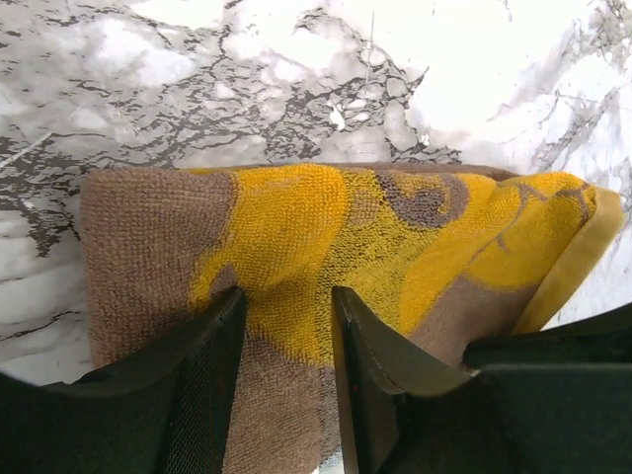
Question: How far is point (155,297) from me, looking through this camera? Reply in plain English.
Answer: The distance from the camera to point (155,297) is 118 millimeters.

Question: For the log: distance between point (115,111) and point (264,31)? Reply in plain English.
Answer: distance from point (115,111) to point (264,31) is roughly 56 millimeters

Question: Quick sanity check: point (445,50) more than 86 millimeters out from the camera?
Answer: yes

